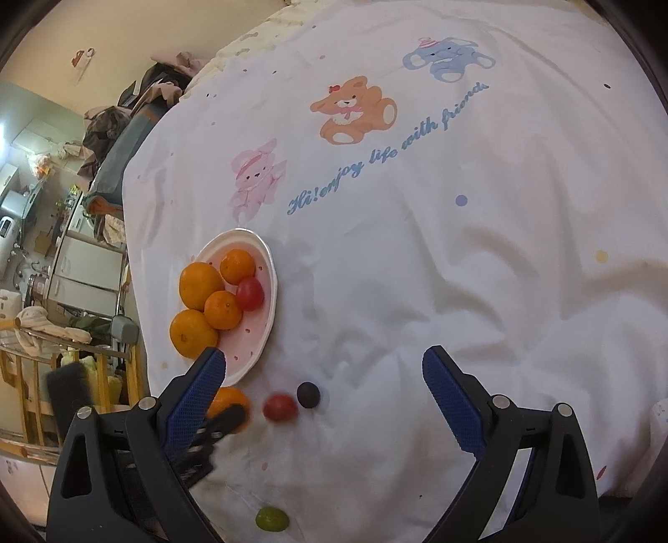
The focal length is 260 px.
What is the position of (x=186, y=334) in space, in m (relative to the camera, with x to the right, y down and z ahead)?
(-0.158, 0.066, 0.263)

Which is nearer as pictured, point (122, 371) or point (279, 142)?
point (279, 142)

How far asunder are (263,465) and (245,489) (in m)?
0.05

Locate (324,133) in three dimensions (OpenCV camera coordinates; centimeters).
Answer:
(0.1, -18.1, 28.8)

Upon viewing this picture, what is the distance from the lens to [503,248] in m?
0.15

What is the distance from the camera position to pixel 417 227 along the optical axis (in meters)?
0.20

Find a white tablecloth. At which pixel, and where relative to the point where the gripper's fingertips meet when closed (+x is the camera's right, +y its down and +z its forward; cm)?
(418, 250), offset (7.4, -5.8, 6.7)

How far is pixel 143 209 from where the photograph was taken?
44.2 cm

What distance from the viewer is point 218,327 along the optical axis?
10.84 inches

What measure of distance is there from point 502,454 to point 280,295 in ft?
0.79

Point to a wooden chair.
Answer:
[24, 367]

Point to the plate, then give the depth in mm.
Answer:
(273, 293), 238 mm

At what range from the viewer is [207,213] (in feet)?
1.24

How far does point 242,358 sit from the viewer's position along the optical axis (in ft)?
0.88

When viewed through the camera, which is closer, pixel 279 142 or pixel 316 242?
pixel 316 242

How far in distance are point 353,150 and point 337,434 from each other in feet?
0.91

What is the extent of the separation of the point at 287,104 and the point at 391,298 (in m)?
0.36

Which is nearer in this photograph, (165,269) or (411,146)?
(411,146)

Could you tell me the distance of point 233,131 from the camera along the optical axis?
41.2 cm

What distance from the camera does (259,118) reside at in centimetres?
38.6
